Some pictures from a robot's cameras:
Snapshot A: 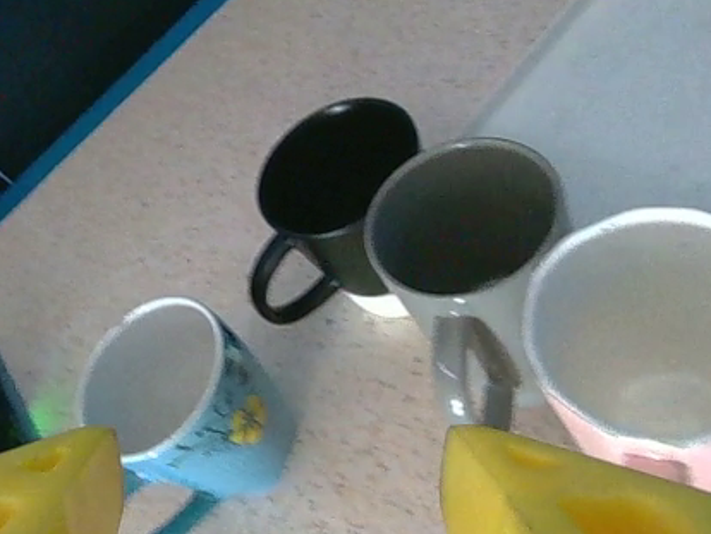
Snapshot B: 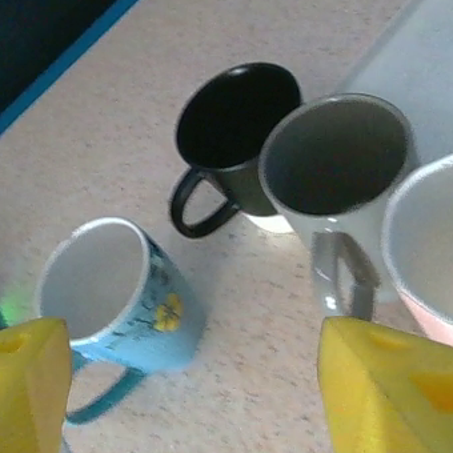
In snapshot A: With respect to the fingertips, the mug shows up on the left side of the frame.
